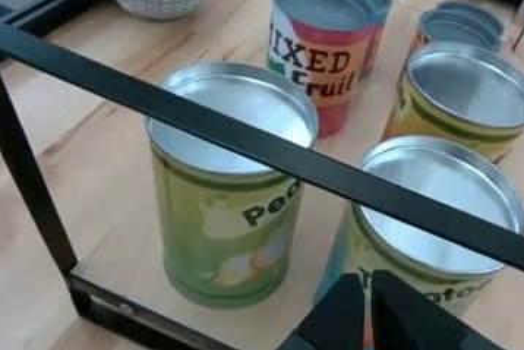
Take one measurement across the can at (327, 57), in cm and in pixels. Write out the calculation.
Real span ≈ 5.9 cm
Opposite edges: (268, 52), (362, 60)
Apparent span = √((362 - 268)² + (60 - 52)²) = 94 px
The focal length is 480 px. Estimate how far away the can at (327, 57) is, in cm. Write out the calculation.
Distance from the camera = focal length × real span / apparent span = 480 × 5.9 / 94 = 30.1 cm
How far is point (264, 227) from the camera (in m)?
0.20
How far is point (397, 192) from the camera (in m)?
0.12
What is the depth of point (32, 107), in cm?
36.8
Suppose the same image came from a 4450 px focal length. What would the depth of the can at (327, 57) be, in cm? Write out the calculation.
Distance from the camera = focal length × real span / apparent span = 4450 × 5.9 / 94 = 279.3 cm
